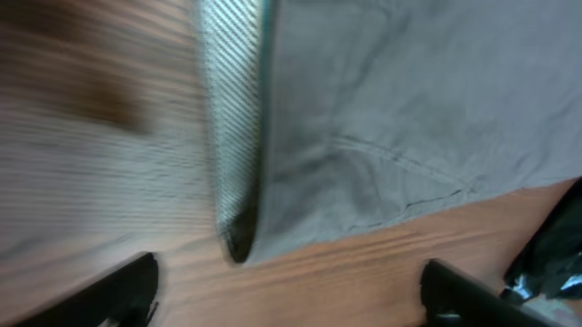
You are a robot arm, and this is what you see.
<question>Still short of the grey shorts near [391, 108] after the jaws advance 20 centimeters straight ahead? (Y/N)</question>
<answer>N</answer>
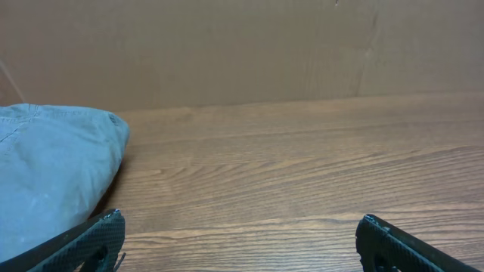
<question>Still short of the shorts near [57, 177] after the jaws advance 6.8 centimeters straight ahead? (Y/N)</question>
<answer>Y</answer>
